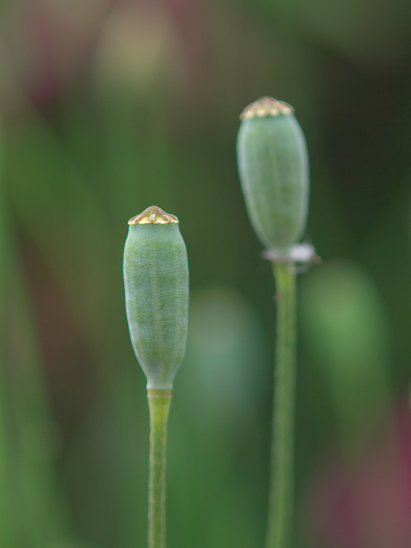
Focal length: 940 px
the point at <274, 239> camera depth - 4.9in.
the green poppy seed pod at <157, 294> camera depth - 4.1in.
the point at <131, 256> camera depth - 4.0in.
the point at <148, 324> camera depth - 4.1in.
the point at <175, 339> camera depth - 4.2in.
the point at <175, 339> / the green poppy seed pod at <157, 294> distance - 0.2in.
